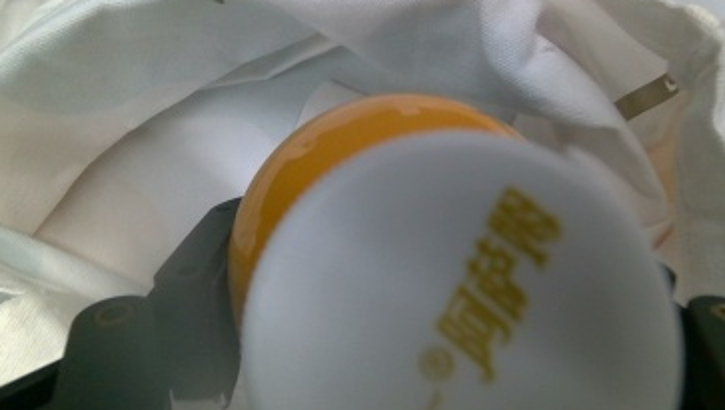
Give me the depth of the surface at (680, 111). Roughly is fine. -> The estimated depth of the surface at (680, 111) from the camera is 13 cm.
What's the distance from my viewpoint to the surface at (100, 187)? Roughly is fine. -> The depth at the surface at (100, 187) is 22 cm.
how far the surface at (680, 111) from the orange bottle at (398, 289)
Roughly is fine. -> The distance of the surface at (680, 111) from the orange bottle at (398, 289) is about 12 cm.
